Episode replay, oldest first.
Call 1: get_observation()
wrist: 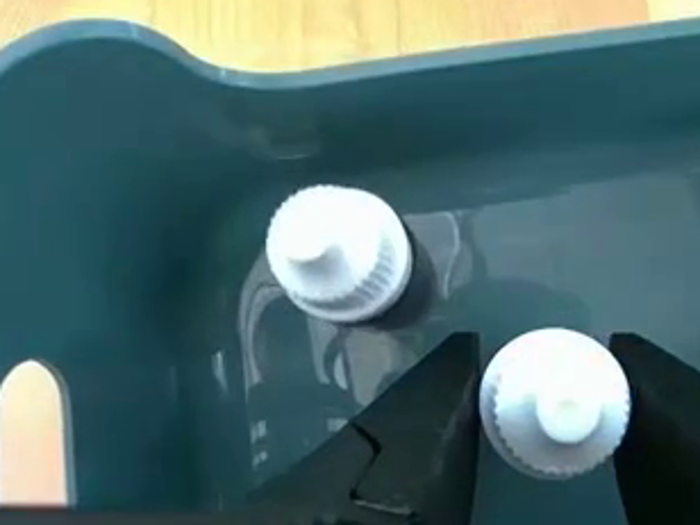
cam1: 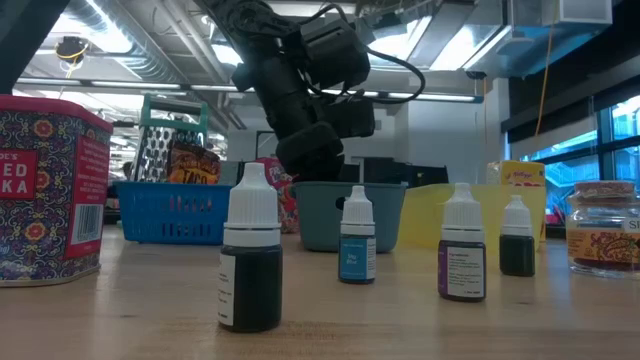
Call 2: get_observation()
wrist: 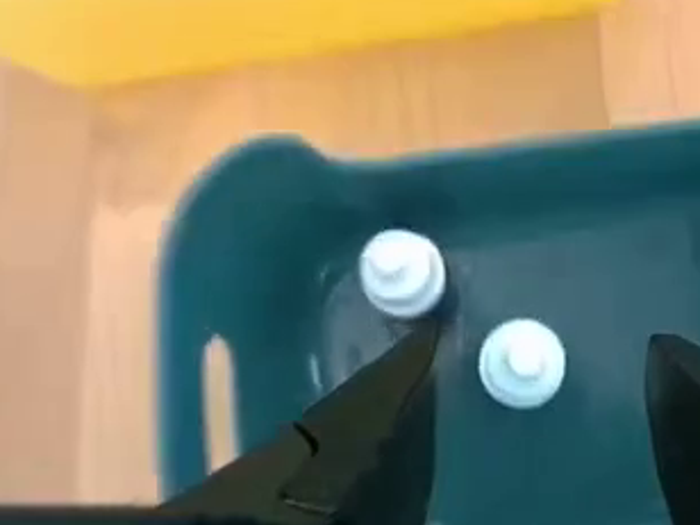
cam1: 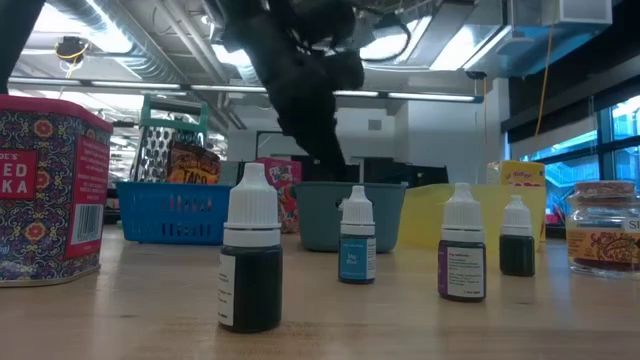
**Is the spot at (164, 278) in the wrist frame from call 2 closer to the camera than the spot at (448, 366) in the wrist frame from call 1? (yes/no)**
no

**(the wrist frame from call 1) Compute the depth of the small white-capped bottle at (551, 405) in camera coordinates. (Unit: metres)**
0.079 meters

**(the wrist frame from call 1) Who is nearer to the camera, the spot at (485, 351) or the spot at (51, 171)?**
the spot at (51, 171)

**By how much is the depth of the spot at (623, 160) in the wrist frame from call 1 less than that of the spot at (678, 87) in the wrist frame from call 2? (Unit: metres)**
0.061 meters

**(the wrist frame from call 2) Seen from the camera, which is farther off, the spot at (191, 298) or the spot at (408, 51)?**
the spot at (408, 51)

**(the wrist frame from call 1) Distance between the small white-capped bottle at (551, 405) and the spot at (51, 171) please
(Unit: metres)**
0.066 meters

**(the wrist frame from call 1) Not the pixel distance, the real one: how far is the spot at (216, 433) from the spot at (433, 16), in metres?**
0.083 meters

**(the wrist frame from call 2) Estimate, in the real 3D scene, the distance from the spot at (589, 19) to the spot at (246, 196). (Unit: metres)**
0.110 meters

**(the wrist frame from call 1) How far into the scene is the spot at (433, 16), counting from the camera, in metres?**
0.136 meters

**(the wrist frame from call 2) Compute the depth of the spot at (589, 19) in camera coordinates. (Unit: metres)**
0.194 meters

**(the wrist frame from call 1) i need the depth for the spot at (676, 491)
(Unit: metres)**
0.074 meters

